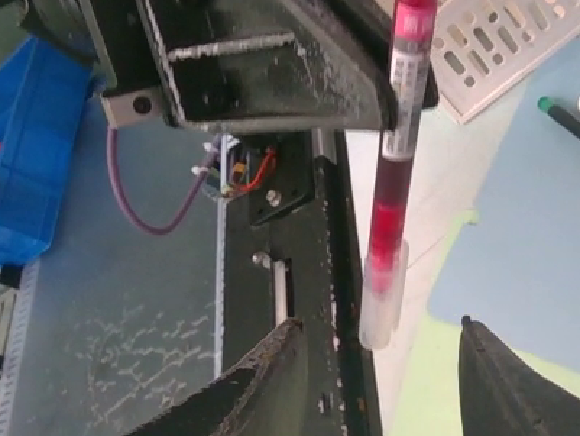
Prompt: What is the distance between the camera and pixel (x=5, y=404)?
[a] 0.741m [b] 0.497m
Response: [a] 0.741m

Prompt: As seen in the photo, which lies farther from the camera: pixel (x=453, y=58) or pixel (x=149, y=175)?
[a] pixel (x=453, y=58) [b] pixel (x=149, y=175)
Response: [b] pixel (x=149, y=175)

Prompt: If I'm looking through this camera, how far away is pixel (x=530, y=349)?
[a] 1.199m [b] 0.637m [c] 0.338m
Response: [c] 0.338m

Prompt: I'd like the distance from the camera to pixel (x=44, y=15).
[a] 0.580m [b] 0.306m
Response: [b] 0.306m

Prompt: How far is it from pixel (x=5, y=404) over to pixel (x=453, y=58)?
[a] 0.214m [b] 0.623m [c] 0.365m
Response: [b] 0.623m

Prompt: Could you estimate how far pixel (x=138, y=365) is from the camera?
[a] 1.051m [b] 0.599m [c] 1.846m
Response: [b] 0.599m

Prompt: How far back from the lens is pixel (x=28, y=390)?
[a] 0.719m [b] 2.481m [c] 1.087m [d] 1.642m
Response: [a] 0.719m

Prompt: What's the as-the-crow-flies distance from pixel (x=44, y=15) to pixel (x=149, y=175)?
[a] 0.070m [b] 0.440m [c] 0.129m [d] 0.238m
Response: [b] 0.440m

